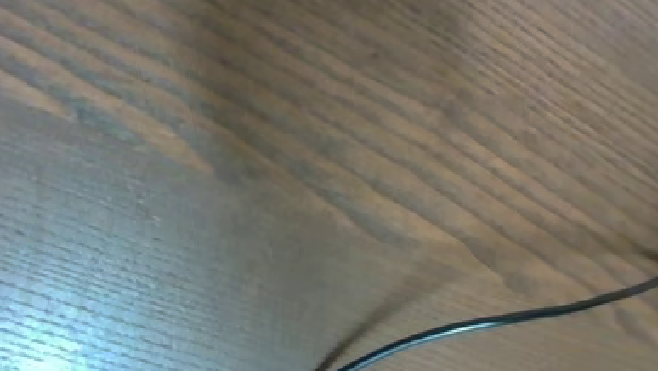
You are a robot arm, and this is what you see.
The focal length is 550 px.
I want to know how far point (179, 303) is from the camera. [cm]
About 24.7 cm from the camera.
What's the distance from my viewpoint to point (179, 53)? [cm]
Point (179, 53) sits about 24.3 cm away.
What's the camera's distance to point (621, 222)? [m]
That's 0.308 m.
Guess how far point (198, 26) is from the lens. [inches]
Approximately 9.6 in.
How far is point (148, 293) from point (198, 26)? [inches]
About 4.6 in apart.
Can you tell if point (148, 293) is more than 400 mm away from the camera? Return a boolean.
false
